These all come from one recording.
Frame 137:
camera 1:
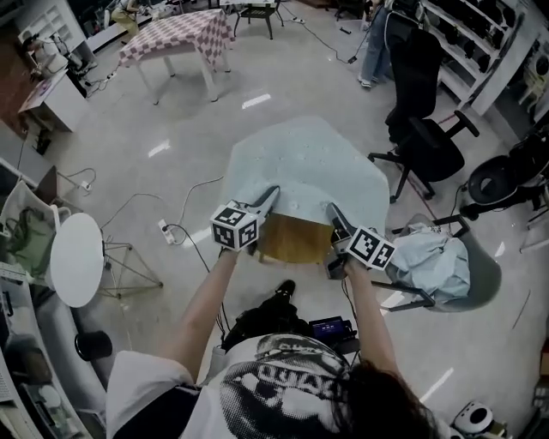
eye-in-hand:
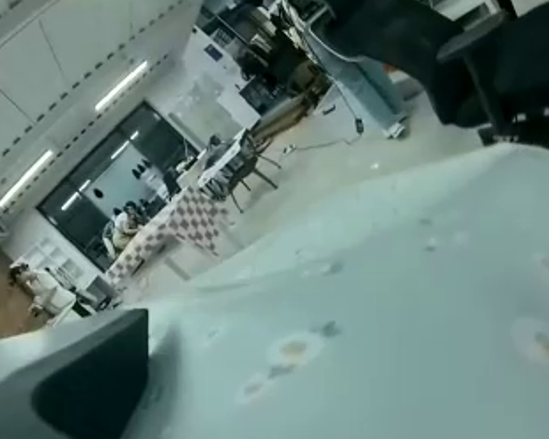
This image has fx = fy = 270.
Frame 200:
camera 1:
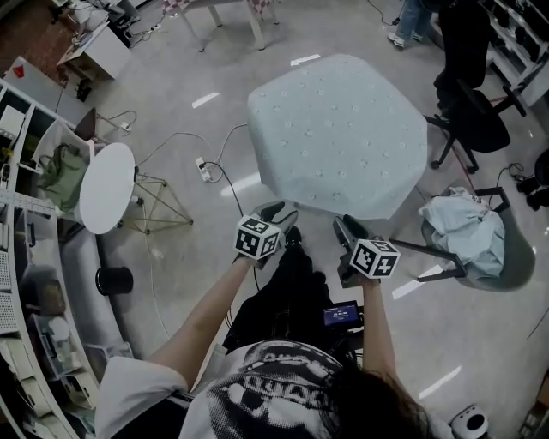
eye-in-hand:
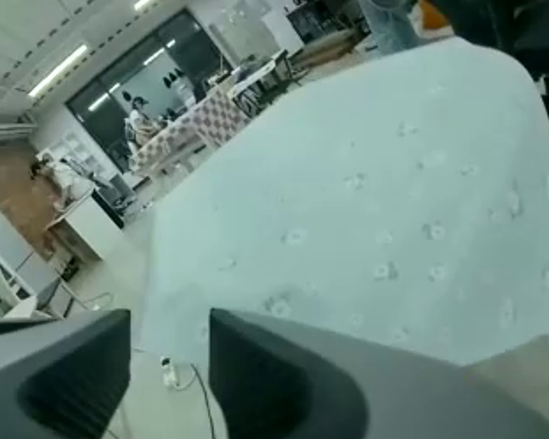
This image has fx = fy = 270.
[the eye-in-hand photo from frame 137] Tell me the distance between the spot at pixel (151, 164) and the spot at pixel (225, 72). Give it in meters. 2.73
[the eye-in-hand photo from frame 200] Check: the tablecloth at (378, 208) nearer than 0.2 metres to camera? no
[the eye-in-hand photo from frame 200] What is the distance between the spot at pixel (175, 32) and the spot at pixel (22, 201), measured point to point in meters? 4.06
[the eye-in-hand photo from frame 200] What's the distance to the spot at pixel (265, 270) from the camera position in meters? 0.27
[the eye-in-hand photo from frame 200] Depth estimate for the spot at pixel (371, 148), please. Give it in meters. 0.32
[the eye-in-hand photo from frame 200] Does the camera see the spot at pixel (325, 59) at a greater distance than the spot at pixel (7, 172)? yes
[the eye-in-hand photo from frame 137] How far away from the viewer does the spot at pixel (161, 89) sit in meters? 4.65
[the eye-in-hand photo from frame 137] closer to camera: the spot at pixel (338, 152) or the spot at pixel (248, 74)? spot at pixel (338, 152)
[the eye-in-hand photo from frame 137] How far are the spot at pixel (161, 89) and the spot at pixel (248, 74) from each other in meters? 2.14
